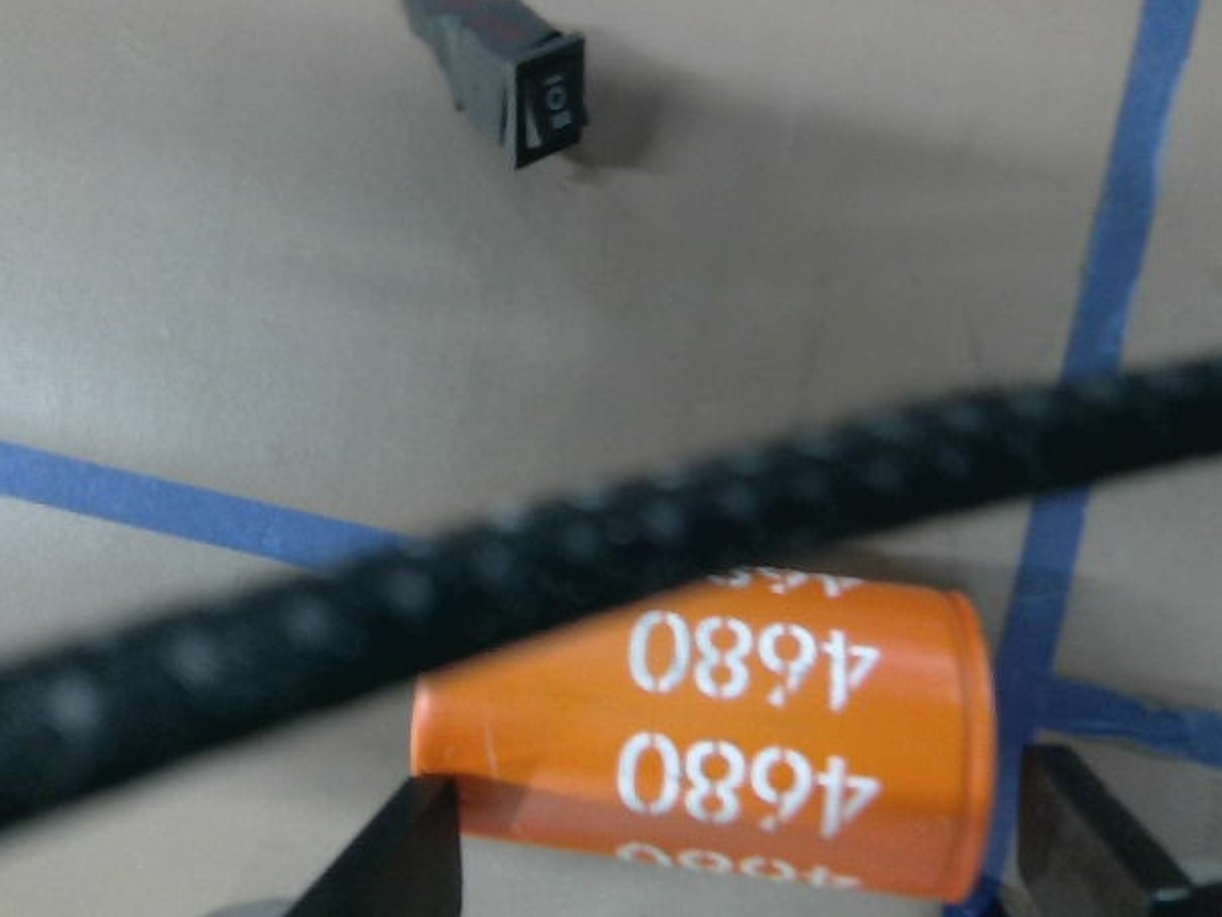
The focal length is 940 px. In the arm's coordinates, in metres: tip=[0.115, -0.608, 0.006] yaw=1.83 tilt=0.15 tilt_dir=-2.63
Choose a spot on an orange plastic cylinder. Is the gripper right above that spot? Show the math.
Orange plastic cylinder: at (709, 745)
Going straight down, the gripper lands at: (725, 771)
Offset right in the picture ~ -0.003 m
Offset up in the picture ~ 0.012 m
Picture right, in the arm's axes = (cos(yaw), sin(yaw)) = (cos(1.83), sin(1.83)) = (-0.256, 0.967)
Picture up, in the arm's axes = (-sin(yaw), cos(yaw)) = (-0.967, -0.256)
Move = offset right * picture right + offset up * picture up = -0.003 * (-0.256, 0.967) + 0.012 * (-0.967, -0.256) = (-0.011, -0.006) m
Target = tip + move = (0.115, -0.608) + (-0.011, -0.006) = (0.104, -0.614) m
Length of the move = sqrt((-0.011)**2 + (-0.006)**2) = 0.013 m
Lined up (within 0.02 m)? 0.013 < 0.02, so yes
